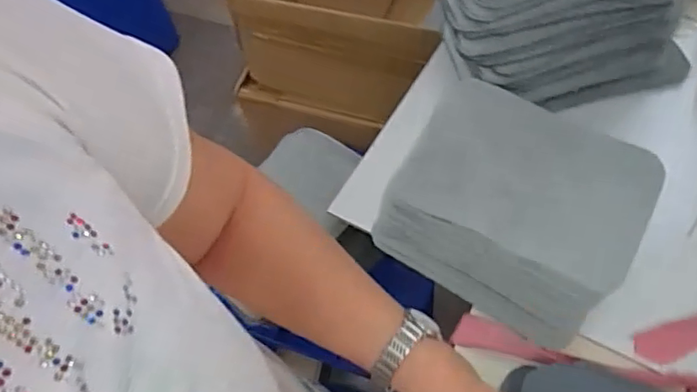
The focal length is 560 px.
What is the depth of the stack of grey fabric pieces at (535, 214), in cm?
56.6
